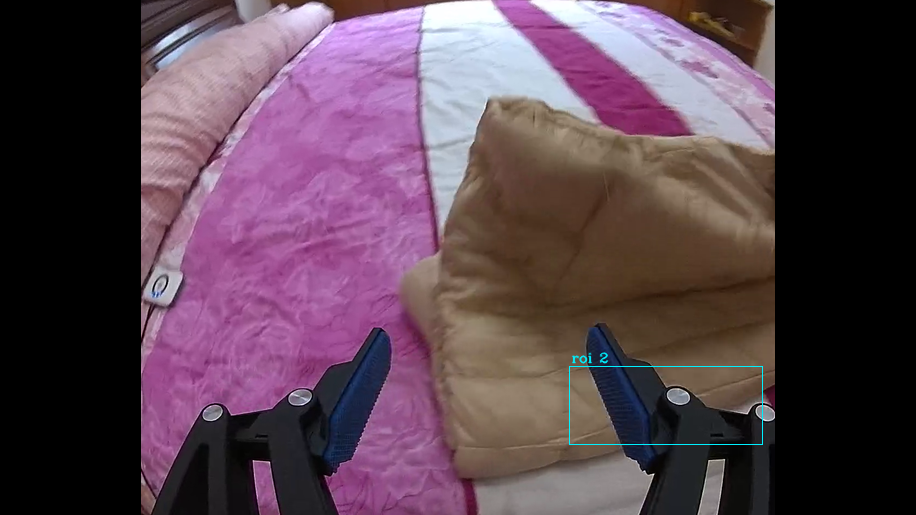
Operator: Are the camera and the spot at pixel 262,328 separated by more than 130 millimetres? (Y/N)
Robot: Y.
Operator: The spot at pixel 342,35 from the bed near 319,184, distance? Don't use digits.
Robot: Nine hundred seventy-eight millimetres.
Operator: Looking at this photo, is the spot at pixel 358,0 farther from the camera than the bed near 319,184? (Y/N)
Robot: Y.
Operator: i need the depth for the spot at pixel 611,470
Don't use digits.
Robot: One hundred ninety-six millimetres.
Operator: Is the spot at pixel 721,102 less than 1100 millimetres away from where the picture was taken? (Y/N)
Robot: Y.
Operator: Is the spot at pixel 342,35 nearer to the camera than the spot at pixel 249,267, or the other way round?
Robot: The spot at pixel 249,267.
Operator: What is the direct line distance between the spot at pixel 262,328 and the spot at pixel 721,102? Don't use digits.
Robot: Nine hundred twenty-nine millimetres.
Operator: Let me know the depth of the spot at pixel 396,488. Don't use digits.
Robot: Two hundred ten millimetres.
